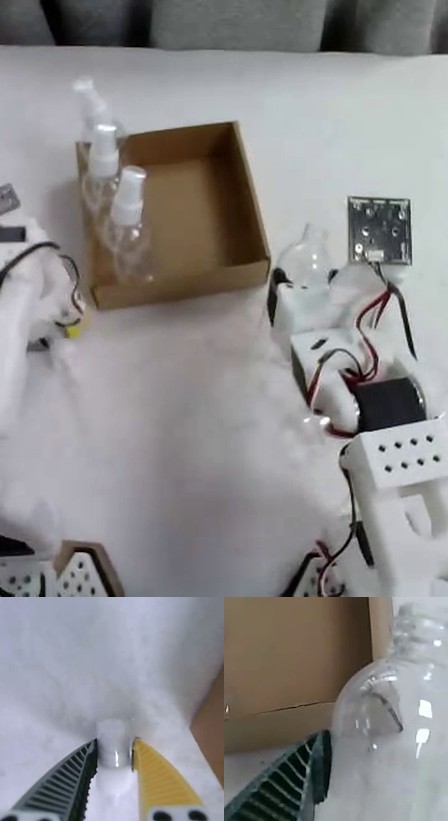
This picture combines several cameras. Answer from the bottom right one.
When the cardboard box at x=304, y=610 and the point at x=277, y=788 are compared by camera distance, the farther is the cardboard box at x=304, y=610.
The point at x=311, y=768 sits 11.9 cm from the camera.
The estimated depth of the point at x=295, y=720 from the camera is 21.8 cm.
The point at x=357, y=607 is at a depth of 27.8 cm.
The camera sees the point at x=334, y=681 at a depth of 26.3 cm.
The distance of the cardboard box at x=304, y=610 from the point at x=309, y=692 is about 6.0 cm.
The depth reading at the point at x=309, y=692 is 26.5 cm.
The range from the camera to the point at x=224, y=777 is 26.2 cm.
